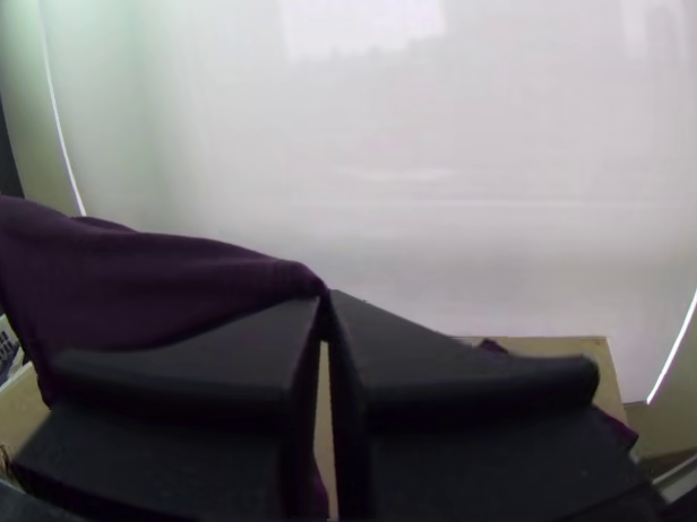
How far away from the viewer does the spot at x=57, y=137 sit? Report lengths in inches. -> 39.7 inches or so.
The spot at x=259, y=136 is how far from the camera? Report lengths in inches. -> Around 30.9 inches.
Let me know the depth of the spot at x=327, y=206. Report lengths in inches. -> Approximately 32.5 inches.
Find the real distance, not the image one, between the spot at x=57, y=137 and the spot at x=243, y=93. Report lengths in inches. -> It comes to 32.5 inches.
What's the 3D distance the spot at x=327, y=206 to the spot at x=645, y=111? Report lengths in inches. -> Roughly 27.0 inches.
whether the spot at x=645, y=111 is farther from the viewer than the spot at x=243, y=93 -> No.
